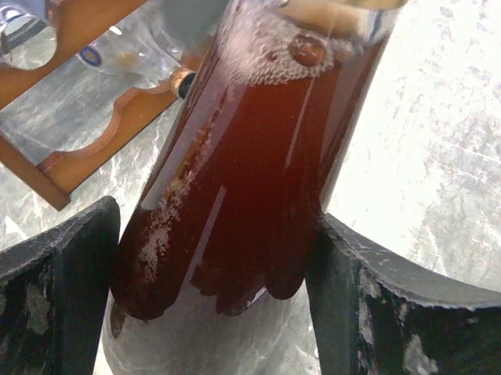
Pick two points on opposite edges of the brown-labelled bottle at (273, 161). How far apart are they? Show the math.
Real span ≈ 4.8 cm
Opposite edges: (174, 124), (333, 184)
Span in the image = √((333 − 174)² + (184 − 124)²) = 170 px
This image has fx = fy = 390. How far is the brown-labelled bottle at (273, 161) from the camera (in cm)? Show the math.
Depth = focal length × real span ÷ span in the image = 390 × 4.8 ÷ 170 = 11.0 cm
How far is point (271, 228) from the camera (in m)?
0.105
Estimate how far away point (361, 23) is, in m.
0.088
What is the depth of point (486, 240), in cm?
27.2
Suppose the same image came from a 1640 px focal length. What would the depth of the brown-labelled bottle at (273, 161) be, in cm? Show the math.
Depth = focal length × real span ÷ span in the image = 1640 × 4.8 ÷ 170 = 46.3 cm
